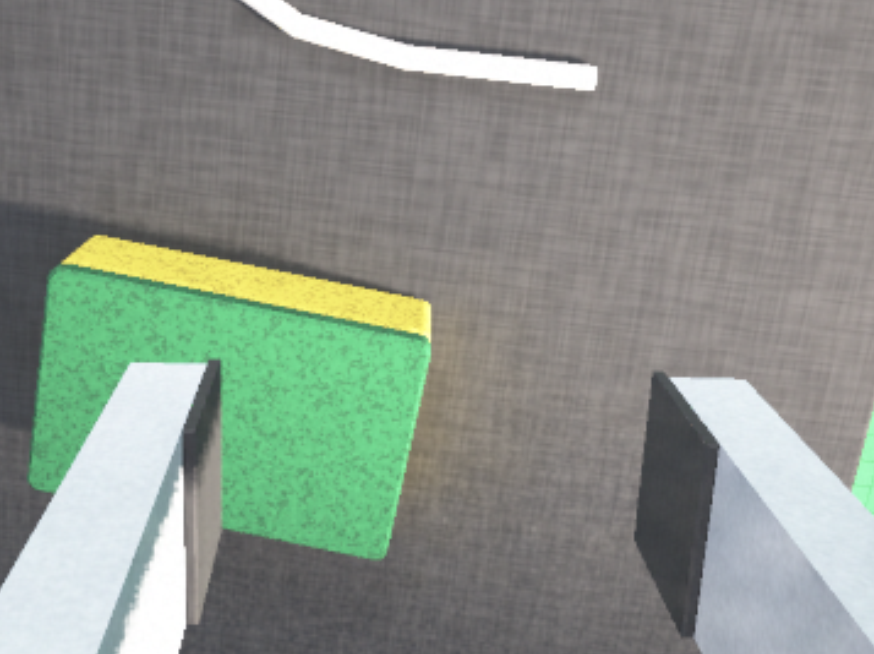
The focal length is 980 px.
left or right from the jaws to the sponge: left
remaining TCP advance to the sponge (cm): 11.0
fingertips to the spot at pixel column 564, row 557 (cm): 17.7
